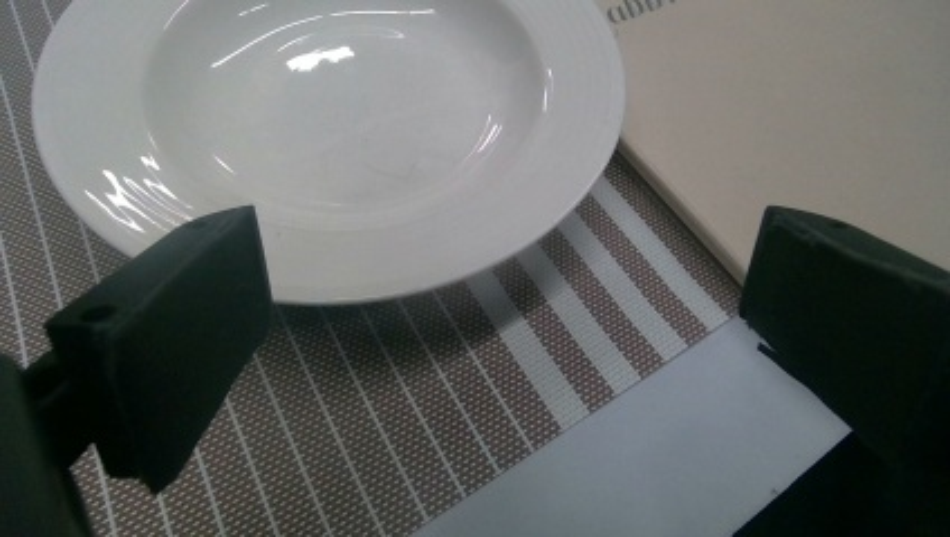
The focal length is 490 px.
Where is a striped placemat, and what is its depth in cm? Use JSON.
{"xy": [370, 412], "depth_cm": 15.4}
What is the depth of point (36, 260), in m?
0.169
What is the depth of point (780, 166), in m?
0.216
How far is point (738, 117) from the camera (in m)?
0.228
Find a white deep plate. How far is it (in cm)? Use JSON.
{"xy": [337, 124], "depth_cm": 20.5}
